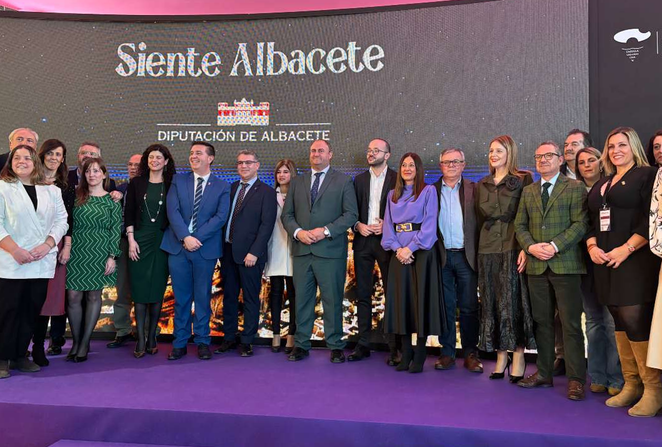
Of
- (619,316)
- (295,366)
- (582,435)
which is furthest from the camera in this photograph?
(295,366)

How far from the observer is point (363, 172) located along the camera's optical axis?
15.0 feet

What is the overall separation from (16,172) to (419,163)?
2.71 metres

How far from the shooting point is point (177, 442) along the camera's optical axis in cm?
268

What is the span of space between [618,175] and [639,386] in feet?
3.94

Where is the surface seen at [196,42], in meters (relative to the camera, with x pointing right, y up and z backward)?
(-1.32, 1.77, -5.15)

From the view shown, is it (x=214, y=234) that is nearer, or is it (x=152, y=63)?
(x=214, y=234)

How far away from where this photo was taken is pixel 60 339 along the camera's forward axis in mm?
4141

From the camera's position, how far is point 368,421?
2556mm

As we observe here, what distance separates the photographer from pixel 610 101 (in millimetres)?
4205

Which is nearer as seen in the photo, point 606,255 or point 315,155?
point 606,255

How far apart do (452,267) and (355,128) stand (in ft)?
5.67

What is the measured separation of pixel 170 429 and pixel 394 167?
116 inches

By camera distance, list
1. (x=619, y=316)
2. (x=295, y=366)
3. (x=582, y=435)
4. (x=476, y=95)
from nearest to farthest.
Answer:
(x=582, y=435), (x=619, y=316), (x=295, y=366), (x=476, y=95)

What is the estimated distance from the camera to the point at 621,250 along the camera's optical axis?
2.85 metres

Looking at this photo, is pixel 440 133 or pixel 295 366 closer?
pixel 295 366

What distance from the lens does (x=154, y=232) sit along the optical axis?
13.2ft

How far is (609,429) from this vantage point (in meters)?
2.49

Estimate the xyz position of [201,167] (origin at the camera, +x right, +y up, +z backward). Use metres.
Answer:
(-1.01, 0.44, -4.08)

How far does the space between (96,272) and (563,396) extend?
3.25 meters

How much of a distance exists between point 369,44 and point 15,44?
3465 mm

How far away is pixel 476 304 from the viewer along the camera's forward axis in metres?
3.75

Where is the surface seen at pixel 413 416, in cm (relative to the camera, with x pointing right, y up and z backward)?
(42, -98, -263)
